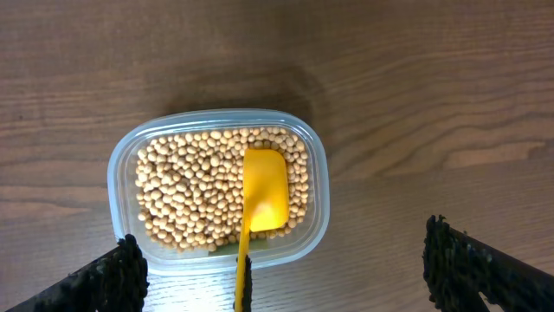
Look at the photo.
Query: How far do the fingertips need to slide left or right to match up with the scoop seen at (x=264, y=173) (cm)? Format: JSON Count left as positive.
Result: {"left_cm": 0.8}
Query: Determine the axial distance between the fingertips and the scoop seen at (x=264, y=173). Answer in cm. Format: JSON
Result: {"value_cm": 11.5}
